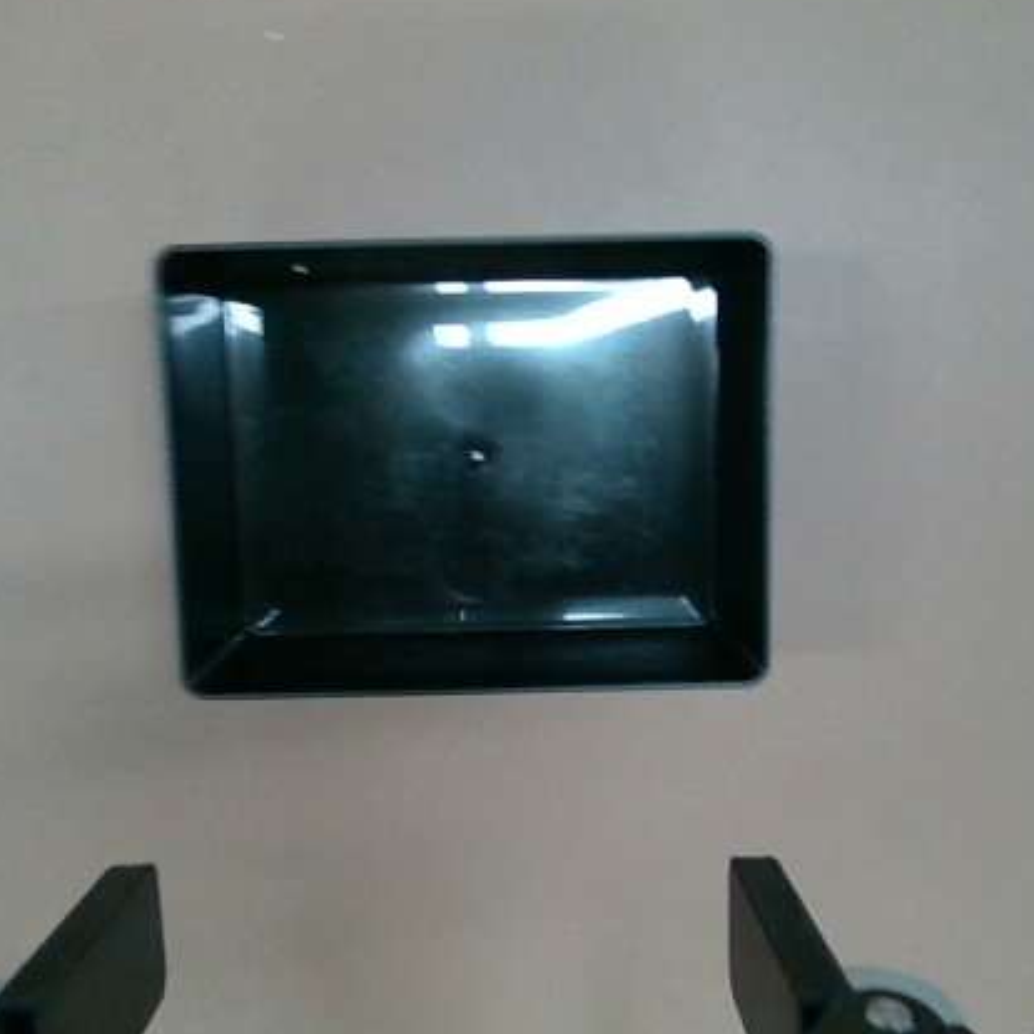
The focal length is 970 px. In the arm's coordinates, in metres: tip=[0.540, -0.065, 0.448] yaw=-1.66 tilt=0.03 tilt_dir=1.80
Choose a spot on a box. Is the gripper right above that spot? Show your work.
Box: pixel (193, 484)
Spot straight below the gripper: (503, 530)
Gap right in the image ≈ -0.172 m
Gap up in the image ≈ 0.037 m
Image right, in the arm's axes = (cos(yaw), sin(yaw)) = (cos(-1.66), sin(-1.66)) = (-0.089, -0.996)
Image up, in the arm's axes = (-sin(yaw), cos(yaw)) = (0.996, -0.089)
Move = gap right × image right + gap up × image up = -0.172 × (-0.089, -0.996) + 0.037 × (0.996, -0.089) = (0.052, 0.168) m
Goal = tip + move = (0.540, -0.065) + (0.052, 0.168) = (0.592, 0.103) m
Distance to move = √(0.052² + 0.168²) = 0.176 m
Lined up (within 0.02 m)? 0.176 ≥ 0.02, so no
